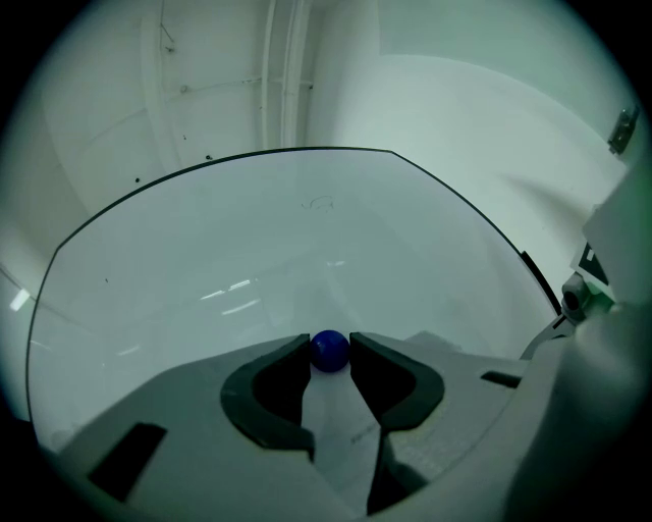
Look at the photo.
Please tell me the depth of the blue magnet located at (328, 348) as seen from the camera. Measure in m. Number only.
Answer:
0.108
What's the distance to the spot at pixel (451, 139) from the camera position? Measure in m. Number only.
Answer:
0.573
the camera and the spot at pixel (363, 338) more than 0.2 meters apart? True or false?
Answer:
False.
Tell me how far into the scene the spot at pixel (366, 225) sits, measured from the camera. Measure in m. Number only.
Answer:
0.196
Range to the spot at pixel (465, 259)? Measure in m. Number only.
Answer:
0.189
